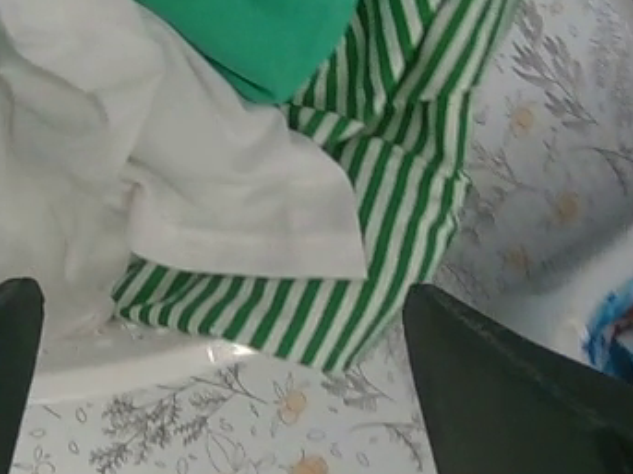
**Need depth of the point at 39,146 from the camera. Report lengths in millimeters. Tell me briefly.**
The camera is separated from the point at 39,146 by 250 mm.

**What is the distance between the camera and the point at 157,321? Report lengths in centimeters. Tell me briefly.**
Relative to the camera, the point at 157,321 sits at a depth of 26.7 cm.

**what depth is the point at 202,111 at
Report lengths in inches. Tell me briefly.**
Along the camera's viewing axis, the point at 202,111 is 10.0 in out.

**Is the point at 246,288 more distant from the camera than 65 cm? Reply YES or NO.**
NO.

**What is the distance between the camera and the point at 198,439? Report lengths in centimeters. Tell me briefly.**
The distance between the lens and the point at 198,439 is 35.2 cm.

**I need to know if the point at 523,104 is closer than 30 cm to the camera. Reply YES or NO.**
NO.

